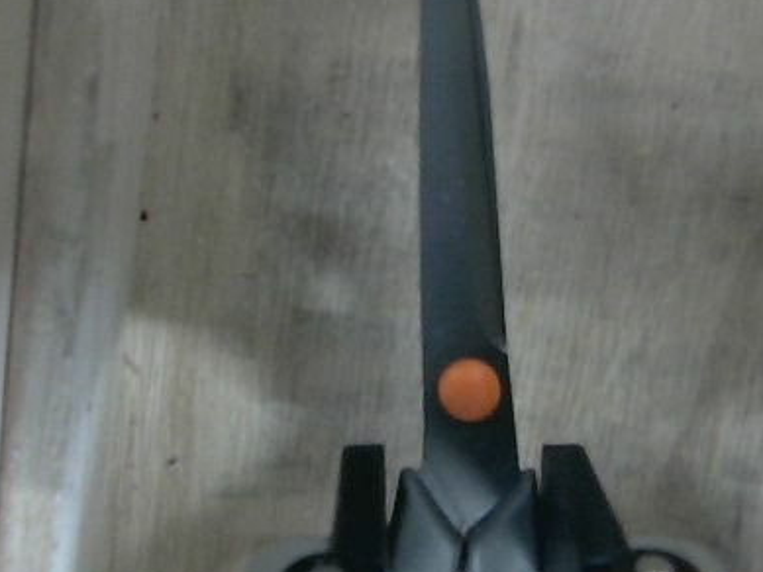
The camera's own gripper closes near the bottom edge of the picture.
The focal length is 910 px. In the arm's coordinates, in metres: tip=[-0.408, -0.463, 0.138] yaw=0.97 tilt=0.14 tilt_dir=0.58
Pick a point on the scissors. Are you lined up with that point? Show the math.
Scissors: pixel (461, 261)
Where the gripper would land: (461, 566)
Offset right in the image ≈ 0.000 m
Offset up in the image ≈ 0.055 m
Image right, in the arm's axes = (cos(yaw), sin(yaw)) = (cos(0.97), sin(0.97)) = (0.565, 0.825)
Image up, in the arm's axes = (-sin(yaw), cos(yaw)) = (-0.825, 0.565)
Move = offset right * image right + offset up * image up = 0.000 * (0.565, 0.825) + 0.055 * (-0.825, 0.565) = (-0.045, 0.031) m
Target = tip + move = (-0.408, -0.463) + (-0.045, 0.031) = (-0.453, -0.432) m
Length of the move = sqrt((-0.045)^2 + 0.031^2) = 0.055 m
Lined up (within 0.02 m)? 0.055 >= 0.02, so no
